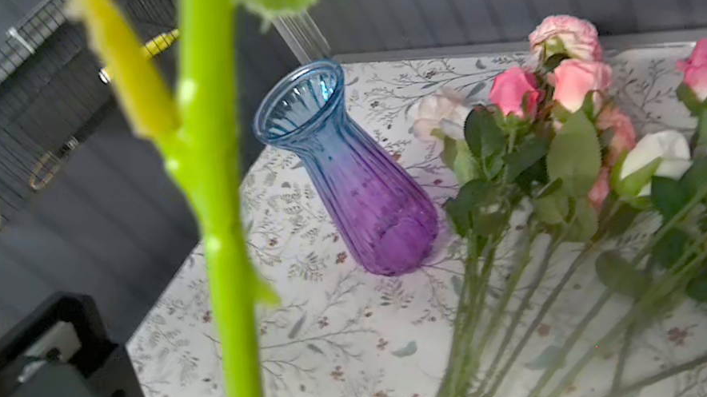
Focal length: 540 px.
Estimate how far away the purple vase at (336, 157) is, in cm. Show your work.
True size ~ 23.5 cm
Opposite edges: (283, 78), (412, 270)
Apparent size = sqrt((412 - 283)**2 + (270 - 78)**2) = 231 px
Distance = focal length * true size / apparent size = 540 * 23.5 / 231 = 54.9 cm
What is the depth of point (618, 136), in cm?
48.9
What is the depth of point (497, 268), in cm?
52.8
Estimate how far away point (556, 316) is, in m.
0.465
